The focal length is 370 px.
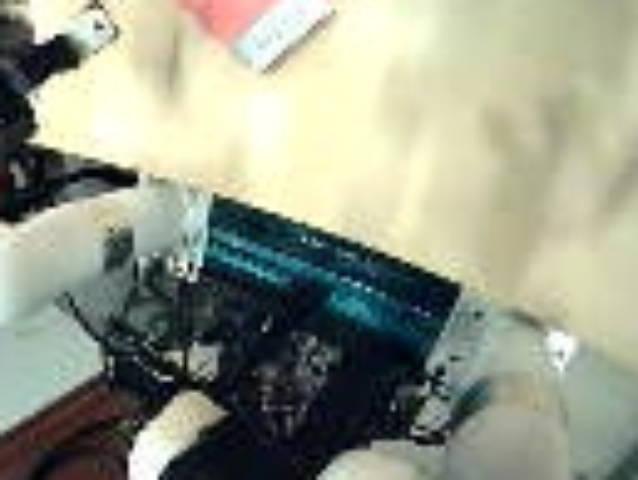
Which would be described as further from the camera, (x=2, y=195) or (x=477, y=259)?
(x=2, y=195)

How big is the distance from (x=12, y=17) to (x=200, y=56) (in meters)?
0.234

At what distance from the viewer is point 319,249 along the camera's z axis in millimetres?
461

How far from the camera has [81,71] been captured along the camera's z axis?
0.448 meters

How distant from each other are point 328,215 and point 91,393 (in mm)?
1653

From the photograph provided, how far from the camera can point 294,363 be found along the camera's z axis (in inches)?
22.77

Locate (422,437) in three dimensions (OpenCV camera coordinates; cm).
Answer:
(15.1, 24.6, 46.6)

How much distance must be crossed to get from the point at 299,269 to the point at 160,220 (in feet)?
0.610

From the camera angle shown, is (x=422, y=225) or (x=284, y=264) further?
(x=284, y=264)

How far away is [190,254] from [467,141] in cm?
37.6

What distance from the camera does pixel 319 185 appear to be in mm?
388

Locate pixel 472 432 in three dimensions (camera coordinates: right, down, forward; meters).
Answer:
(0.113, 0.123, 0.242)

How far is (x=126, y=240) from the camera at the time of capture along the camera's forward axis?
1.264 ft

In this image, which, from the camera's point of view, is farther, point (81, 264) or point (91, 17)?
point (81, 264)

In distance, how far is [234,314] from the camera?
54.7 centimetres

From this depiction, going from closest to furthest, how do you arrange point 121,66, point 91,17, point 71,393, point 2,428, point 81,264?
point 91,17
point 81,264
point 121,66
point 2,428
point 71,393

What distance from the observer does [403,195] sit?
1.193 feet

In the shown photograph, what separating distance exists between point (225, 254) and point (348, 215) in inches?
8.16

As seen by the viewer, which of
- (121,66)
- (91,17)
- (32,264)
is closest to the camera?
(91,17)

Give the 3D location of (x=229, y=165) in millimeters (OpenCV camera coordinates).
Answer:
(-96, -85, 417)

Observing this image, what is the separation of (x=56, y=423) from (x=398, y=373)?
5.088 ft

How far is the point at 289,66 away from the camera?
361mm

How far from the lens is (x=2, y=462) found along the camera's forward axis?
938 mm
